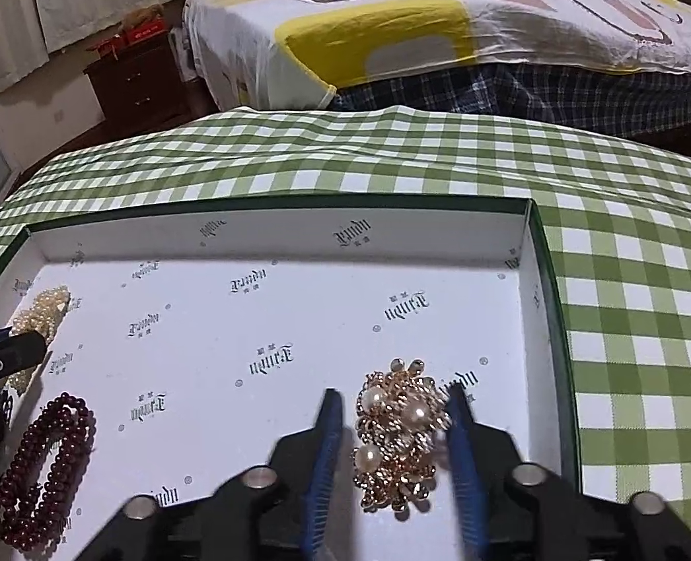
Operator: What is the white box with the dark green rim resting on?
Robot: The box is resting on a green and white checked cloth.
Operator: Which is nearer to the camera, would you say: the point at <682, 168> or the bed at <471, 20>? Reply in plain English.
Robot: The point at <682, 168>, it seems.
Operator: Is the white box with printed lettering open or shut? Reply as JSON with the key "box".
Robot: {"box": "open"}
Operator: Tell me how far it is between the point at <326, 558> and the bed at <471, 20>. Measure in meters. Reply in plain English.
Robot: 0.487 metres
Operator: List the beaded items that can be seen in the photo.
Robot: Gold ornament with pearls, dark red bead strand, cream pearl-like beads
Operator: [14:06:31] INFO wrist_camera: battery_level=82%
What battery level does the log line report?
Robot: 82%
